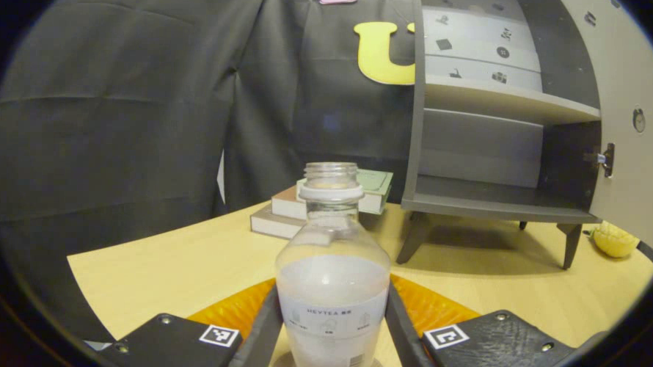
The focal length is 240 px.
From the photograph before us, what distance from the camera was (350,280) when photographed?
98 mm

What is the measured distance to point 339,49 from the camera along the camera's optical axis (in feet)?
2.559

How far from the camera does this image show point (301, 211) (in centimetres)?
51.1

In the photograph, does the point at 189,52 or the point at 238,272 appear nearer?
the point at 238,272

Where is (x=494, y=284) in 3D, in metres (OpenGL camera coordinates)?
(0.300, -0.219, -0.310)

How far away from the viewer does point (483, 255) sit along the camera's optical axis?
0.421 metres

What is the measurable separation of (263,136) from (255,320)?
938mm

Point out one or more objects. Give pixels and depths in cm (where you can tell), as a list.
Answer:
- clear bottle [332,286]
- grey cabinet [489,110]: 40.9 cm
- wooden table [159,264]: 31.0 cm

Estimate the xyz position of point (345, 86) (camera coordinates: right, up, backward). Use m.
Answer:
(0.069, 0.396, -0.783)

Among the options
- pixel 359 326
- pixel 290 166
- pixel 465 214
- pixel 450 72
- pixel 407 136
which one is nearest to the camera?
pixel 359 326

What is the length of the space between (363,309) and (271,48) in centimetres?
107.1

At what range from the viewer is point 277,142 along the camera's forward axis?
95.1 centimetres

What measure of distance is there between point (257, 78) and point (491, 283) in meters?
1.093

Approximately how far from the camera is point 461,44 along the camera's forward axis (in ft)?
1.632

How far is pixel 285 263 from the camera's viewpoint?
11.0 centimetres

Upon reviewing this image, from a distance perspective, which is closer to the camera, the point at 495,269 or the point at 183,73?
the point at 495,269

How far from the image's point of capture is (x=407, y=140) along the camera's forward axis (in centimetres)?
73.5

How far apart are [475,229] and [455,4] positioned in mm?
823
